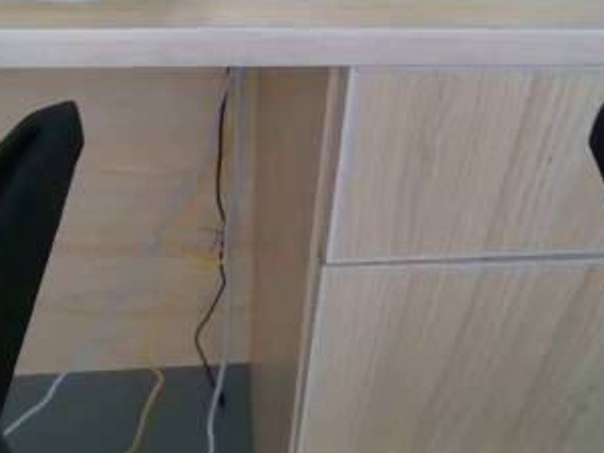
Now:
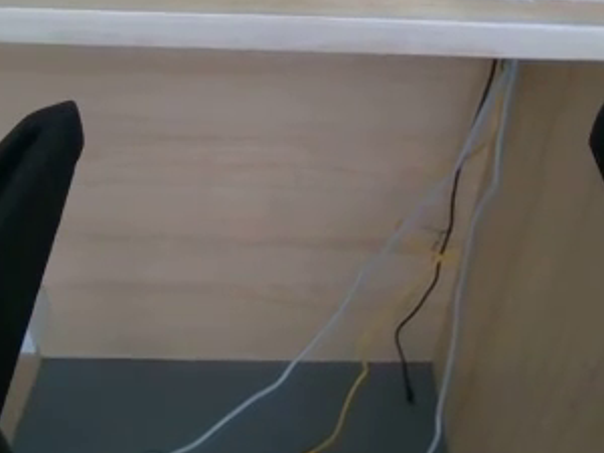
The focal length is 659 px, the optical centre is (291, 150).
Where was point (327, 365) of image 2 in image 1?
[134, 373]
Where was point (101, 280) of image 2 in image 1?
out of view
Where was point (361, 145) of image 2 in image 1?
[111, 148]
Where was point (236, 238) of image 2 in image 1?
hidden
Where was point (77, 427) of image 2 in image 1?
out of view
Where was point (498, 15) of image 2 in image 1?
out of view
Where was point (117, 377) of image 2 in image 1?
out of view
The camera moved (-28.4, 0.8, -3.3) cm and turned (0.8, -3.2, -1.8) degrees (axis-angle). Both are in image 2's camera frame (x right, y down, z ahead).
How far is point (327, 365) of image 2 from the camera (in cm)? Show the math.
In image 1: (134, 373)
Lens distortion: small
Without the rotation = (134, 373) rotated by (-0.8, 3.2, 1.8) degrees = (165, 376)
Disparity in x = 165 - 327 = -162 px
Pixels from centre = 165 - 291 = -126 px
Depth = (focal length * move right - pixels from centre * move ahead) / disparity = (659 * (-28.4) - (-126) * (-3.3)) / (-162) = (-18715.6 - 415.8) / (-162) = -19131.4 / (-162) = 118.1 cm
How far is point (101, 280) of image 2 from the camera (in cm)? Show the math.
In image 1: out of view, so can't triangulate
Estimated depth ~ 108.8 cm
